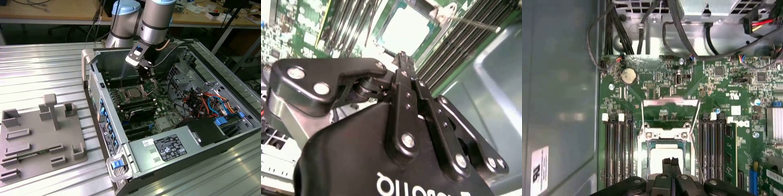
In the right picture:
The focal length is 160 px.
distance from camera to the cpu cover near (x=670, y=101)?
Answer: 21.7 centimetres
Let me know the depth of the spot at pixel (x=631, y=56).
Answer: 22.1 centimetres
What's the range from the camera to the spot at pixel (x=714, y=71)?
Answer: 21.9 centimetres
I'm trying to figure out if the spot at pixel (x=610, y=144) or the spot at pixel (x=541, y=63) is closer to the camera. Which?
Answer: the spot at pixel (x=541, y=63)
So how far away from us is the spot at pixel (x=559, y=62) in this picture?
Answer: 12.4 centimetres
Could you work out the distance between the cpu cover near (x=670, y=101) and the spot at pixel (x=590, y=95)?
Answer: 10.2 centimetres
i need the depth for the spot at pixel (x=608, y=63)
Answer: 22.0 centimetres
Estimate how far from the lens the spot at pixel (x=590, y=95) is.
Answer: 19.3 centimetres
